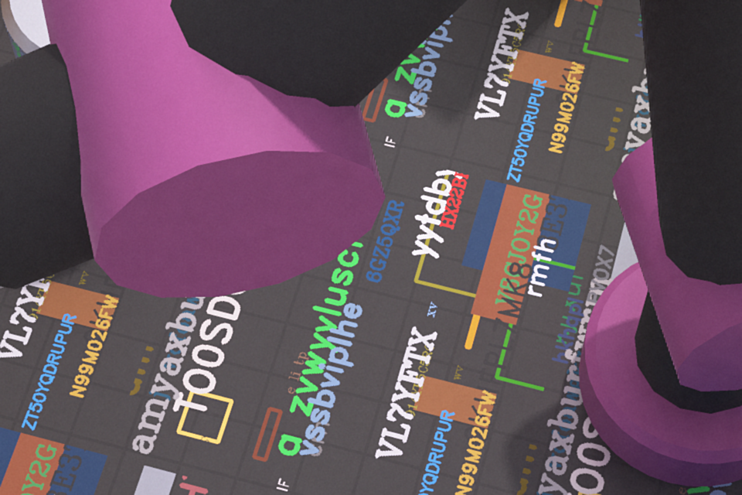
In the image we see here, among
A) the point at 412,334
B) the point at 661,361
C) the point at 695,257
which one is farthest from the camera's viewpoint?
the point at 412,334

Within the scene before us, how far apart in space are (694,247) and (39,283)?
316 millimetres

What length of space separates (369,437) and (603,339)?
0.344ft

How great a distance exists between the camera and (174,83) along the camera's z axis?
0.455 metres

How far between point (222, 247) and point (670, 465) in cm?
34.7

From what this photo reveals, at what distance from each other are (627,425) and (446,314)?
0.100m

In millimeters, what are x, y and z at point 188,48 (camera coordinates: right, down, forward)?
(-43, -47, 458)

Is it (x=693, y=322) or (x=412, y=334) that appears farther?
(x=412, y=334)

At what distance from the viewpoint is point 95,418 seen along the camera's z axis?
815mm

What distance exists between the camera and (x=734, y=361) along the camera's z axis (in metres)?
0.694

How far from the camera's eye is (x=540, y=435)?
0.810 m

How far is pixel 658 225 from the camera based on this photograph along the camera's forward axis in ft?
2.268

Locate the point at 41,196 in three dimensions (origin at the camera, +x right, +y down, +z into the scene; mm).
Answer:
(-81, -13, 483)

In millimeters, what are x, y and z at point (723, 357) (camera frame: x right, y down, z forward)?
(124, 39, 688)

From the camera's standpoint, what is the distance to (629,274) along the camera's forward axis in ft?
2.636

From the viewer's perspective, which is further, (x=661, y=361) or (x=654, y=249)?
(x=661, y=361)

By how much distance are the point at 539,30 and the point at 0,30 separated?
0.248 metres

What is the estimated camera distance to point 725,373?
703 mm

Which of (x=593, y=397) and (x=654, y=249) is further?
(x=593, y=397)

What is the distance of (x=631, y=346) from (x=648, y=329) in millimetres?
37

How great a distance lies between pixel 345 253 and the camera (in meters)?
0.848

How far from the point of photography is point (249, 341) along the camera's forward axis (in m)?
0.830

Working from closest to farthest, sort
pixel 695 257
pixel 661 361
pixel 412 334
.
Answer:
pixel 695 257
pixel 661 361
pixel 412 334
